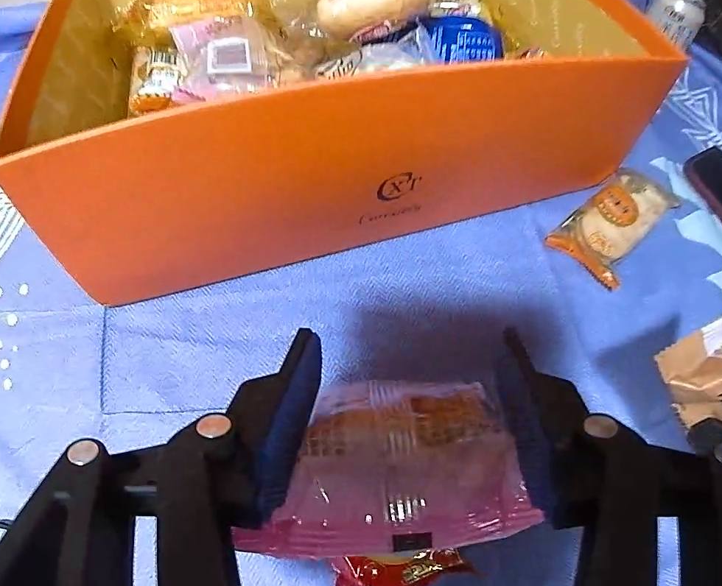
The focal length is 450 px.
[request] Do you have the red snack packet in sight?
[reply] yes
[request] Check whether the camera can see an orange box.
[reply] yes
